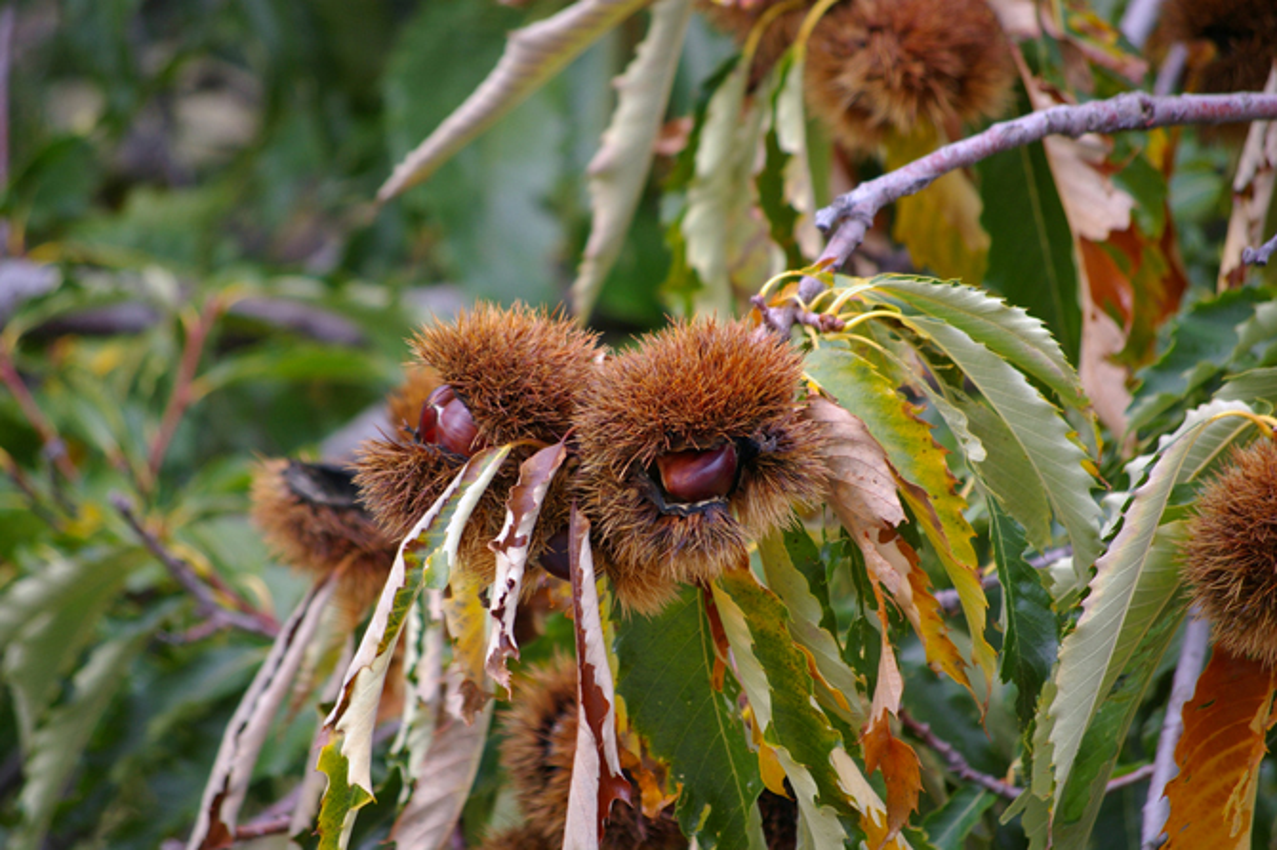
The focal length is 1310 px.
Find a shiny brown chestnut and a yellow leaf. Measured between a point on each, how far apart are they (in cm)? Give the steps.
Shiny brown chestnut: pixel (698, 473), depth ≈ 34.7 cm
Yellow leaf: pixel (877, 528), depth ≈ 35.3 cm
Gap across the image ≈ 5.1 cm
Depth gap = 35.3 - 34.7 = 0.6 cm
Total distance = sqrt(gap across the image^2 + depth gap^2) = sqrt(5.1^2 + 0.6^2) = 5.1 cm
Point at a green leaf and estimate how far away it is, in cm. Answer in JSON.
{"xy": [1127, 586], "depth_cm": 35.2}
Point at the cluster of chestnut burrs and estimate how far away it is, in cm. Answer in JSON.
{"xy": [620, 431], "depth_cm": 34.4}
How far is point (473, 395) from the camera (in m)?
0.370
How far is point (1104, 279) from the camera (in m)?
0.520
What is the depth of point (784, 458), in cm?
34.8
